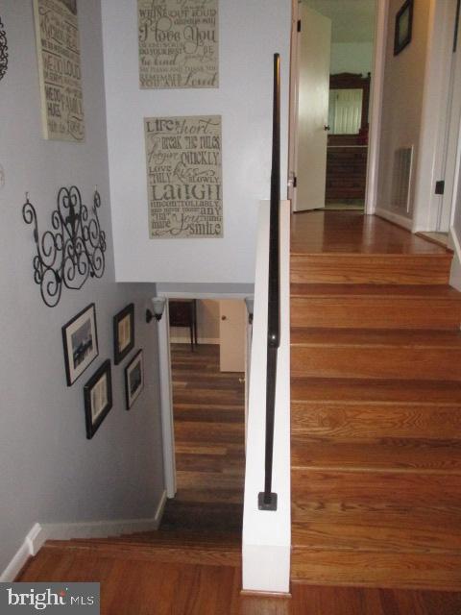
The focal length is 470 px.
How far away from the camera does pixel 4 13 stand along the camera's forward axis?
1763 mm

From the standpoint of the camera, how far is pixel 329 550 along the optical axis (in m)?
1.59

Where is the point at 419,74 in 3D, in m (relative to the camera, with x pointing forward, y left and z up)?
(3.20, -1.28, 1.57)

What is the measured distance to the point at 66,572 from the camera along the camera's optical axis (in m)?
1.67

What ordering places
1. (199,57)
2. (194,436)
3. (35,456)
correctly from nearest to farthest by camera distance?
(35,456)
(199,57)
(194,436)

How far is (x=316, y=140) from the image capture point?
489 centimetres

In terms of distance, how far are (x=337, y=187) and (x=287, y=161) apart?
376cm

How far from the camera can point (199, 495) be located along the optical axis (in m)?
5.02

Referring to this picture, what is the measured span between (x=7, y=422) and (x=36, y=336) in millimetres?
393

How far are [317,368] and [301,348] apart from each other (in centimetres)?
12

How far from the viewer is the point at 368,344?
2.10 m

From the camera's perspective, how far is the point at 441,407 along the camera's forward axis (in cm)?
188

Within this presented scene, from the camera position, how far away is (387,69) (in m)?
4.13

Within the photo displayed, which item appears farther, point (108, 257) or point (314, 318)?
point (108, 257)

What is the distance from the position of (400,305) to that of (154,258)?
1.66m

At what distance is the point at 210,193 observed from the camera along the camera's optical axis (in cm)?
310

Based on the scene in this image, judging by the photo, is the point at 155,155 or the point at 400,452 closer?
the point at 400,452

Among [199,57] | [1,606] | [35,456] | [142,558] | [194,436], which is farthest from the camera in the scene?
[194,436]

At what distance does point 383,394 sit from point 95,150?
2.08 metres

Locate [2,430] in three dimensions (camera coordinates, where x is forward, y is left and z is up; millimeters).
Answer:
(1717, 827, -444)

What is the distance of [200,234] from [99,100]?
3.32ft

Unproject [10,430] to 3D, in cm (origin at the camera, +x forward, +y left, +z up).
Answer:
(177, 83, -46)

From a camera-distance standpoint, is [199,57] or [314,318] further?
[199,57]
